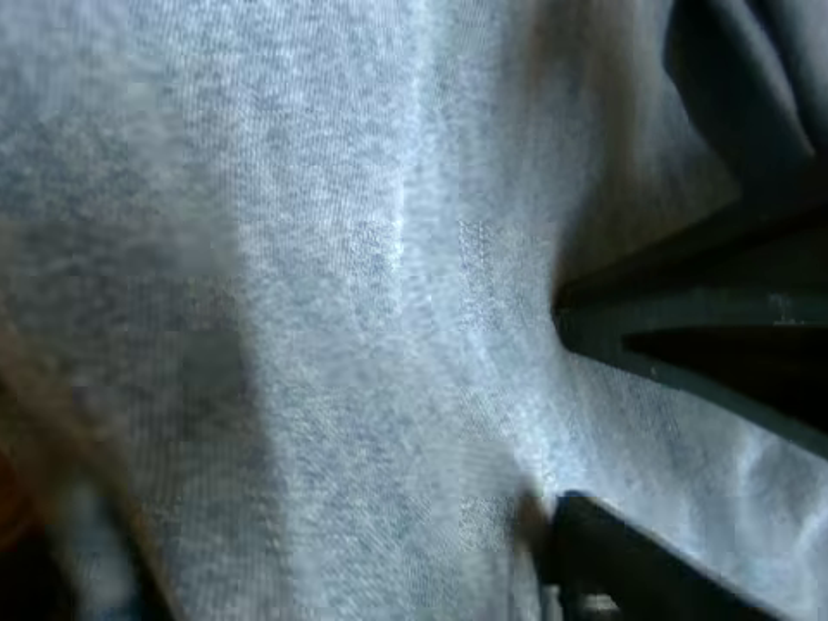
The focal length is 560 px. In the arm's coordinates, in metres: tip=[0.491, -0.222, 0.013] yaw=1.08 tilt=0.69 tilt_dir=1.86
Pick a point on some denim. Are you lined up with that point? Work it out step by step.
Denim: at (207, 223)
Going straight down, the gripper lands at: (344, 510)
Offset right in the picture ≈ -0.026 m
Offset up in the picture ≈ 0.046 m
Picture right, in the arm's axes = (cos(yaw), sin(yaw)) = (cos(1.08), sin(1.08)) = (0.471, 0.882)
Picture up, in the arm's axes = (-sin(yaw), cos(yaw)) = (-0.882, 0.471)
Move = offset right × picture right + offset up × picture up = -0.026 × (0.471, 0.882) + 0.046 × (-0.882, 0.471) = (-0.053, -0.001) m
New position = tip + move = (0.491, -0.222) + (-0.053, -0.001) = (0.438, -0.223) m
Distance to move = √((-0.053)² + (-0.001)²) = 0.053 m
Lined up (within 0.02 m)? 0.053 ≥ 0.02, so no
